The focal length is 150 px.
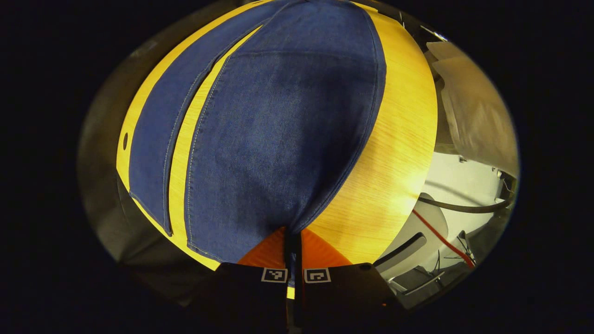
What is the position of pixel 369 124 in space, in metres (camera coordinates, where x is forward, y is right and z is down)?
(0.116, 0.065, -0.045)

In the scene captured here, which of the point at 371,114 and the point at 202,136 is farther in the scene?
the point at 202,136

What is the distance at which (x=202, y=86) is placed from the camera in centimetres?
14.3

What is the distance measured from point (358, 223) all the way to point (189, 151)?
21.7cm

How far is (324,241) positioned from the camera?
104 millimetres

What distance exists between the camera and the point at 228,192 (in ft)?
0.458

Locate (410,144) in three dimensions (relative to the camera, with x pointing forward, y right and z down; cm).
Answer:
(11.7, 11.6, -2.8)

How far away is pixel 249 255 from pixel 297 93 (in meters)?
0.156

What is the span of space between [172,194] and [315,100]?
235 mm

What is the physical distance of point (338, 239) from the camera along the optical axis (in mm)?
134

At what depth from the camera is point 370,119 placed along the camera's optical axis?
0.377ft

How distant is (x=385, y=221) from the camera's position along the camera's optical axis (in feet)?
0.415

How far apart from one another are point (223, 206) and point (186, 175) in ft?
0.234

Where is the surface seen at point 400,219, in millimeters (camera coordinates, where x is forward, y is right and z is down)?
(124, 113, 63)

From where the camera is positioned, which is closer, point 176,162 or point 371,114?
point 371,114

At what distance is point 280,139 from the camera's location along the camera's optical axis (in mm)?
128

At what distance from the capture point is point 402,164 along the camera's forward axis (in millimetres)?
120

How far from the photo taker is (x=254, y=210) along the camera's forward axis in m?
0.136

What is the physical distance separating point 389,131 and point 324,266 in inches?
5.45

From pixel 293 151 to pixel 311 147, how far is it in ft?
0.052

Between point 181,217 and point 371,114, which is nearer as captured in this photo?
point 371,114
